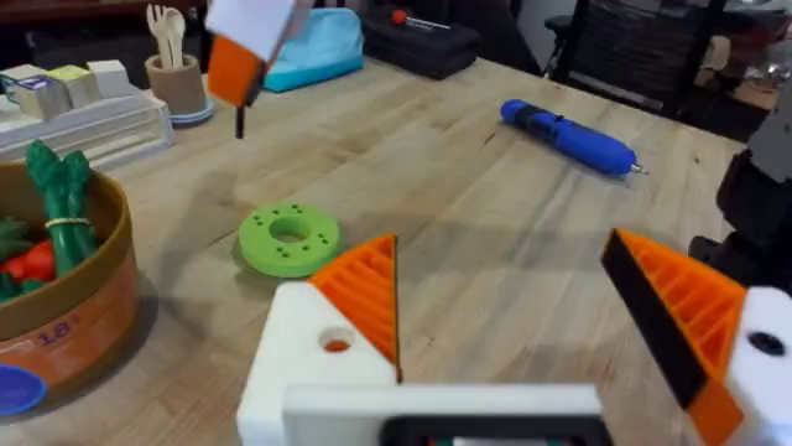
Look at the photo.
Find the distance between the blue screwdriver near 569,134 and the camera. About 61.5 centimeters.
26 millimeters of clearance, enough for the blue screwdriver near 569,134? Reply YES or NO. NO.
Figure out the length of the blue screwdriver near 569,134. Approximately 21.2 centimeters.
